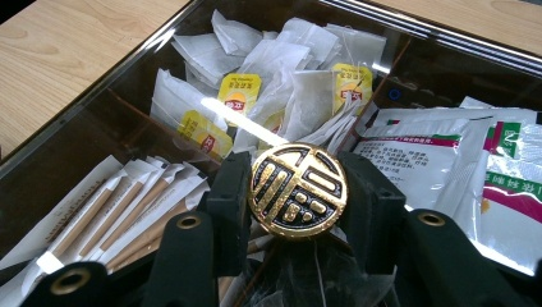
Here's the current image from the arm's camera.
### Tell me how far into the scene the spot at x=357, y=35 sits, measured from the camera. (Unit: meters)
about 0.170 m

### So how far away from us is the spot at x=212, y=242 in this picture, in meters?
about 0.060 m

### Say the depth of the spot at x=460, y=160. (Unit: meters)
about 0.124 m

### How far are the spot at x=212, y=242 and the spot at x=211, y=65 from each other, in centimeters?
about 13.3 cm

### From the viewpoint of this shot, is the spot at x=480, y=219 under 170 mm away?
yes

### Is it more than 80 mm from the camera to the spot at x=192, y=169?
yes

